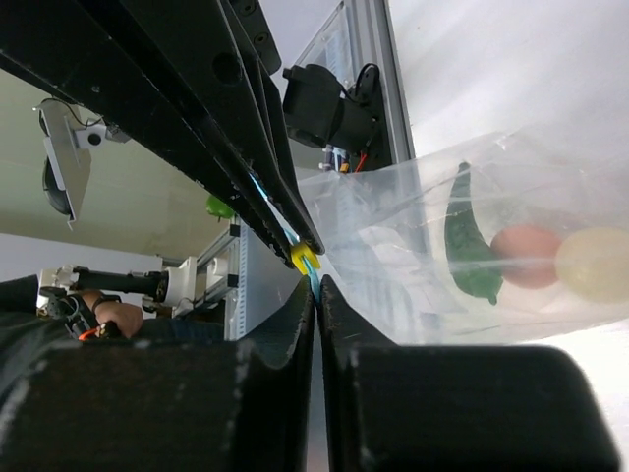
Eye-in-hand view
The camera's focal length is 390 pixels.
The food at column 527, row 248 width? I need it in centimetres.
Somewhere near 4.8 centimetres.
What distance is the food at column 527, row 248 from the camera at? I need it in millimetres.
About 323 millimetres from the camera.
